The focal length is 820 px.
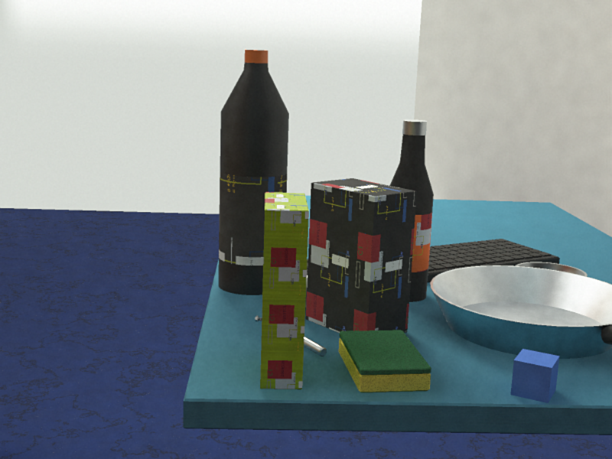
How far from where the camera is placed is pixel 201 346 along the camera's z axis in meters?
0.877

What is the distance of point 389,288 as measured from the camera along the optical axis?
90.8cm

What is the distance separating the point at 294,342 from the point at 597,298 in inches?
17.67

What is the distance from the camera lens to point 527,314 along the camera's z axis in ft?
3.319

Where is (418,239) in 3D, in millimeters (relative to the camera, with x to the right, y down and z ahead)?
(144, 12, 1041)

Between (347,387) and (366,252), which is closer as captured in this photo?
(347,387)

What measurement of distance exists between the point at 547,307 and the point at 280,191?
0.372 meters

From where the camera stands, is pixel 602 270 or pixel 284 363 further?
pixel 602 270

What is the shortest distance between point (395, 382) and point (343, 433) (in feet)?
5.608

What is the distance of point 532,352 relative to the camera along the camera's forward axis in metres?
0.796

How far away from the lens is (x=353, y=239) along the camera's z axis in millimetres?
897

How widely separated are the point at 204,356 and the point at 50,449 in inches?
63.26

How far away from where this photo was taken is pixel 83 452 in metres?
2.251

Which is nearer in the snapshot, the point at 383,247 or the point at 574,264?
the point at 383,247

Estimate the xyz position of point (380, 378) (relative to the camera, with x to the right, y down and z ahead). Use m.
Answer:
(0.070, 0.140, 0.771)

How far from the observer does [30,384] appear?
2.678 metres

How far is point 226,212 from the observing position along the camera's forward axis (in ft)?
3.452

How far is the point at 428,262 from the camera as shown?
1.064 m

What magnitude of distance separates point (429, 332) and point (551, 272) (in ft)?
0.725

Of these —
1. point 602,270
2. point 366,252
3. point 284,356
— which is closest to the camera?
point 284,356

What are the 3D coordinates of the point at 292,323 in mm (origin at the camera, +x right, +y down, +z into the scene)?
(-12, 87, 760)

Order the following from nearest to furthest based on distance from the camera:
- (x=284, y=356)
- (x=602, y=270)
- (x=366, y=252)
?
(x=284, y=356), (x=366, y=252), (x=602, y=270)

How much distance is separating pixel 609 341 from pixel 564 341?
45 millimetres
